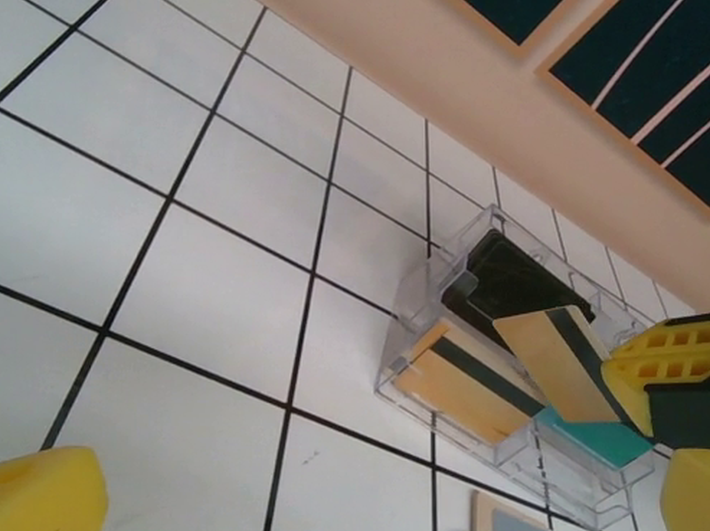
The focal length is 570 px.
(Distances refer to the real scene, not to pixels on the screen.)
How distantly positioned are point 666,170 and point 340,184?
0.451 meters

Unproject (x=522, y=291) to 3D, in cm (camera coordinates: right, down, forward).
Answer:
(10.3, 1.6, 34.8)

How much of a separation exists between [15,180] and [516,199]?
0.498 metres

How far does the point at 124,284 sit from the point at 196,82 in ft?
0.631

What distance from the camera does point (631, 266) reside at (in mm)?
734

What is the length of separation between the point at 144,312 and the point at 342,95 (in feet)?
1.061

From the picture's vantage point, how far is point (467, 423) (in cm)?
35.7

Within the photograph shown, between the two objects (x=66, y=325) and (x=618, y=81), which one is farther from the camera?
(x=618, y=81)

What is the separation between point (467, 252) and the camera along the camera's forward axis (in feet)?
1.148

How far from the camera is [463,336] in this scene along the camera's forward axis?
1.087 ft

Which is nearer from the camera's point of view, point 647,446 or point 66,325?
point 66,325

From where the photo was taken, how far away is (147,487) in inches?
9.36

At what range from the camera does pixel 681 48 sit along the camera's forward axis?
1.880 ft

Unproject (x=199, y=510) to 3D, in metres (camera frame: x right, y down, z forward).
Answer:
(-0.066, 0.105, 0.244)

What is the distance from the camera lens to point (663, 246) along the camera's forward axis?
74.4cm

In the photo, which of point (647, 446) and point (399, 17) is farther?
point (399, 17)

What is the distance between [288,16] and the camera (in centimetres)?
56.2

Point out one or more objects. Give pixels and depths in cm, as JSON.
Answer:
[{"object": "credit card", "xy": [559, 360], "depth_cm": 30.5}]
